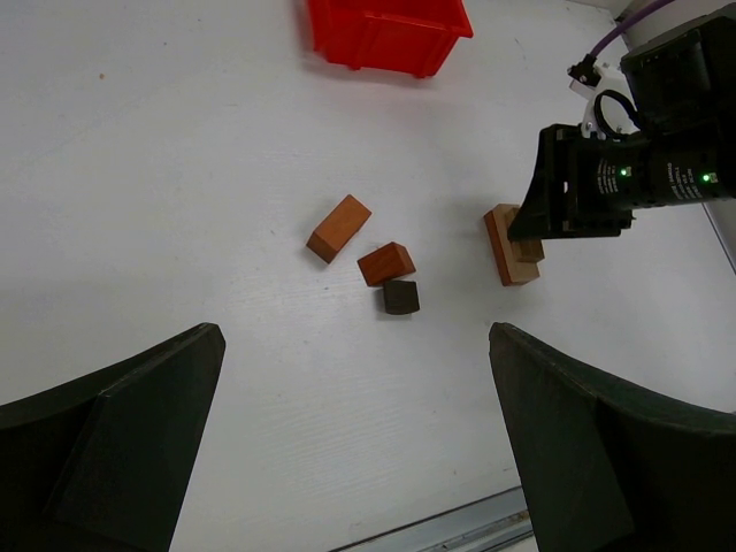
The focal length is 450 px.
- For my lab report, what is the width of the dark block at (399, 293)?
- ~3.4 centimetres
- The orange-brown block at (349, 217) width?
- ~2.9 centimetres
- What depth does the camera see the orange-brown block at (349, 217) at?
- ~42.6 centimetres
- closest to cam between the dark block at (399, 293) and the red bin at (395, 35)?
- The dark block
